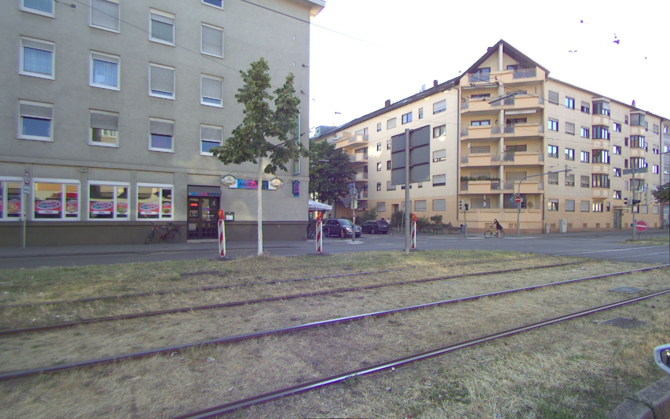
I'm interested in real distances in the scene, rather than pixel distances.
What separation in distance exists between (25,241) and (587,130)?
51580 mm

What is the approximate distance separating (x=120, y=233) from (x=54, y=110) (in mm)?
6007

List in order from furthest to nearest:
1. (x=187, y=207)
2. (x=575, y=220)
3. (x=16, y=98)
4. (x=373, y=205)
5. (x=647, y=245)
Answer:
(x=373, y=205), (x=575, y=220), (x=187, y=207), (x=647, y=245), (x=16, y=98)

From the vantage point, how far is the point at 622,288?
6.55 metres

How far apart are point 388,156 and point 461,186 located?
25853 mm

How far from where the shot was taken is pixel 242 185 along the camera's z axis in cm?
2010

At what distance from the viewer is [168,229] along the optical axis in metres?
17.9

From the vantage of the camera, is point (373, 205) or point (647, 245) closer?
point (647, 245)

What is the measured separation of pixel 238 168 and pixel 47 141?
28.3ft

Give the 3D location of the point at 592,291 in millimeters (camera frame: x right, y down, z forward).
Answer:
(4895, 1455, 6595)

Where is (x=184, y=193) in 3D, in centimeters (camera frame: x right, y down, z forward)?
(-825, -95, 1853)

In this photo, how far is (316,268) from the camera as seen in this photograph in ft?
28.2

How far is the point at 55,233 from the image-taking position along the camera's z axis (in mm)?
15720

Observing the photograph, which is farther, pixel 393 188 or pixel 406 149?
pixel 393 188

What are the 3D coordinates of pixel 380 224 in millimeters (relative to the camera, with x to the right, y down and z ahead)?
(4500, 1260, 36180)

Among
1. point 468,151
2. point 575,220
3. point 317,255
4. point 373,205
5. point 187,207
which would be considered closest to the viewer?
point 317,255

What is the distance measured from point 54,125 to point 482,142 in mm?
36313

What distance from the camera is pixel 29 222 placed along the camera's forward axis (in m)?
15.2

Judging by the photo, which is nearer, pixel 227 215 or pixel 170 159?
pixel 170 159

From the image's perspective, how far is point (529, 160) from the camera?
34422 millimetres

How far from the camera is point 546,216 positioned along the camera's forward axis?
36.6 meters

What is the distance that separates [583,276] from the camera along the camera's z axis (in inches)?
312

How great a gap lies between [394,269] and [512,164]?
3360 cm
